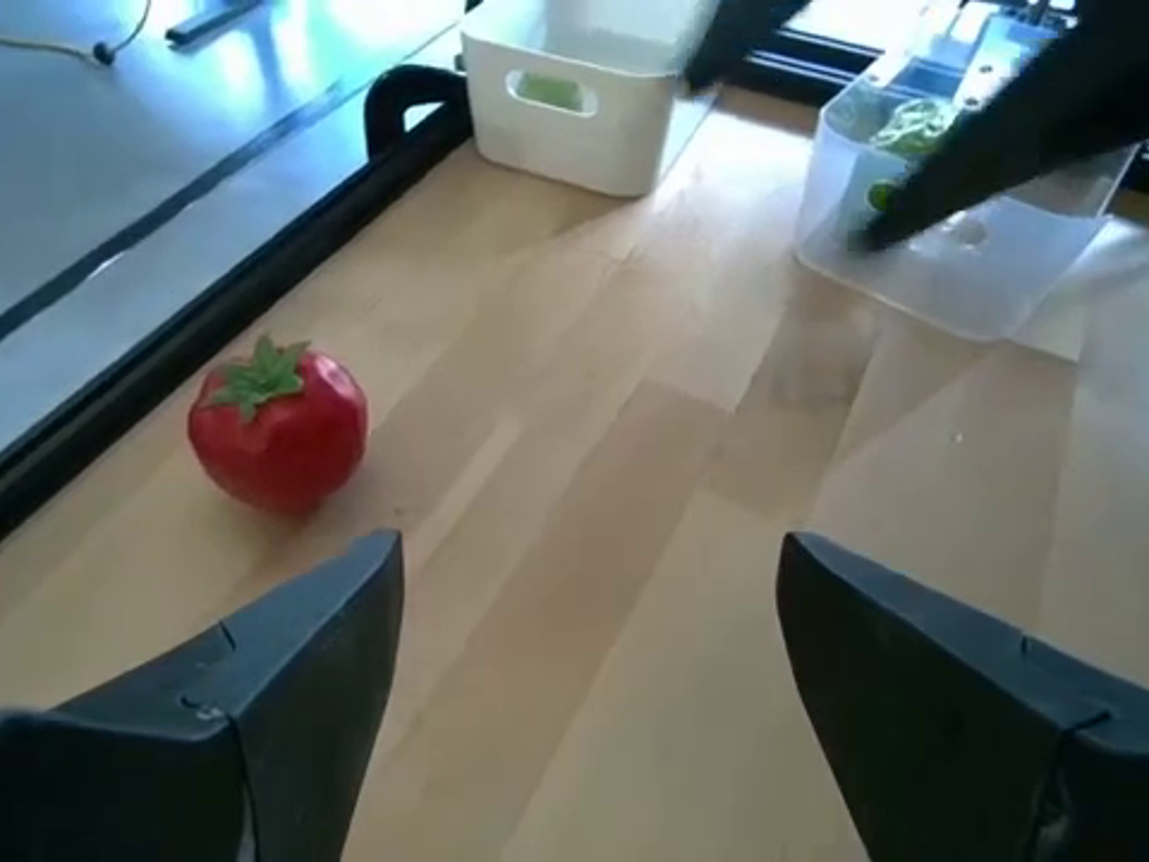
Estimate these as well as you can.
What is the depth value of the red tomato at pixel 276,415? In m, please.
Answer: 0.29
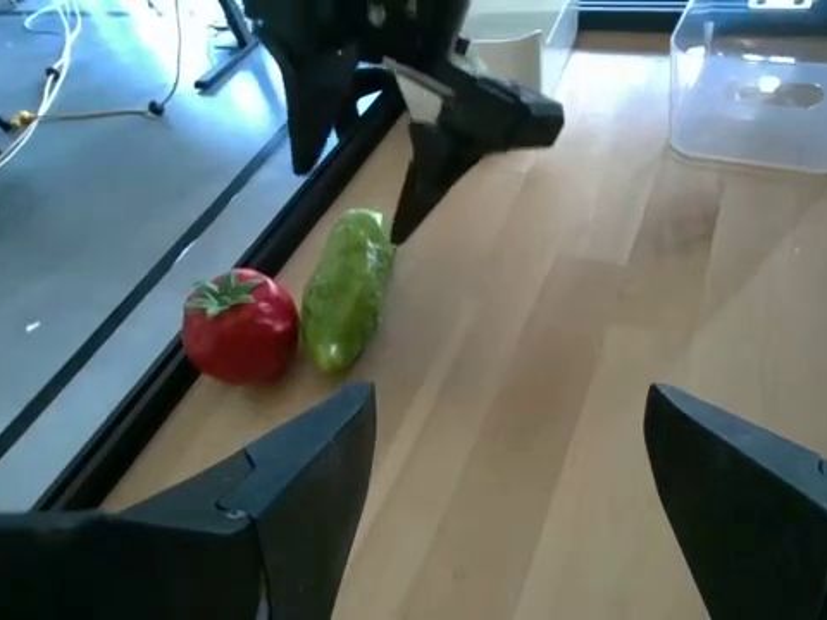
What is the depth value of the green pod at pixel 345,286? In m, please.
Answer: 0.34
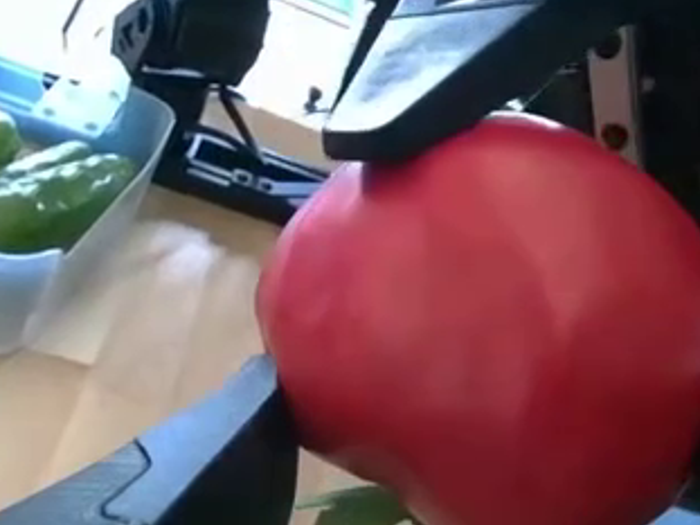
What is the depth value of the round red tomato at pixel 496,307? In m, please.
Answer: 0.09
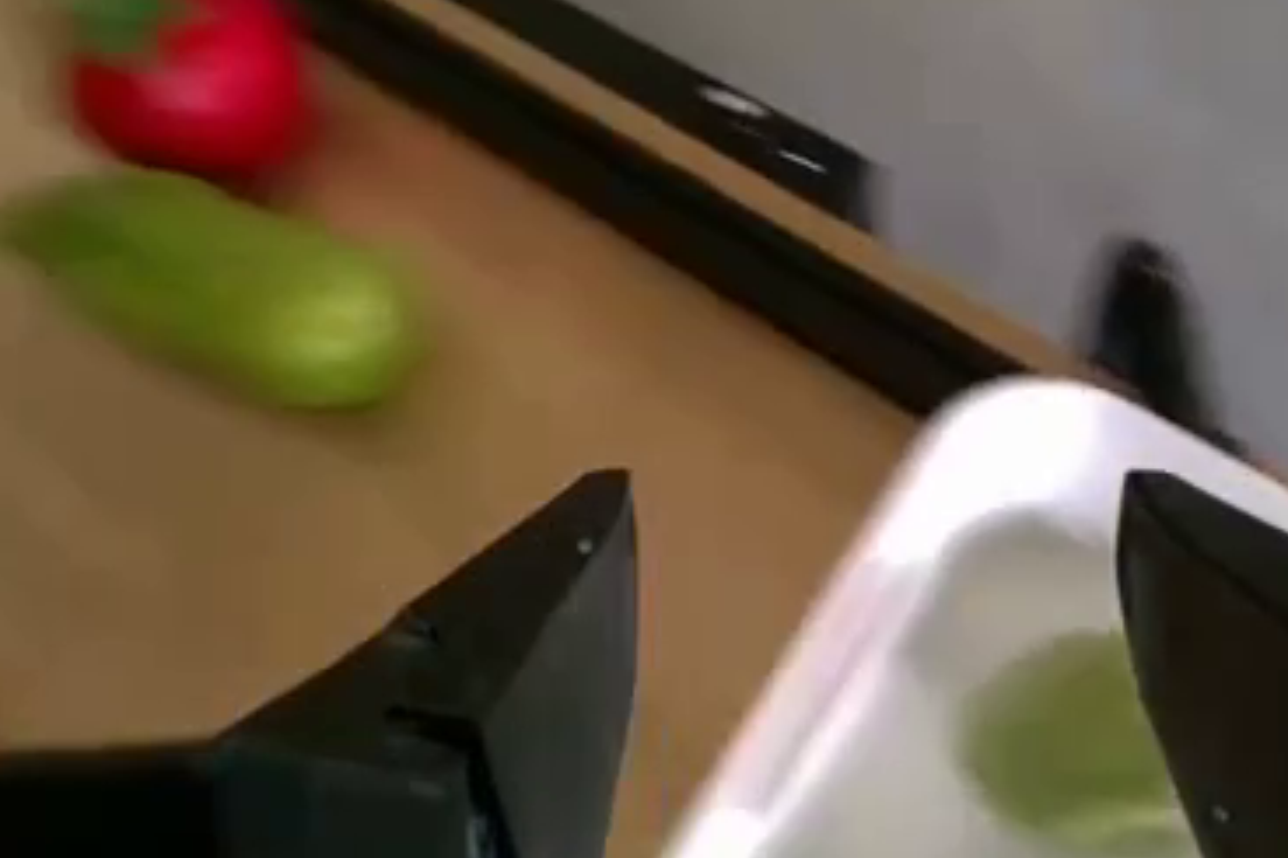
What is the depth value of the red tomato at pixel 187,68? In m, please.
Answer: 0.31
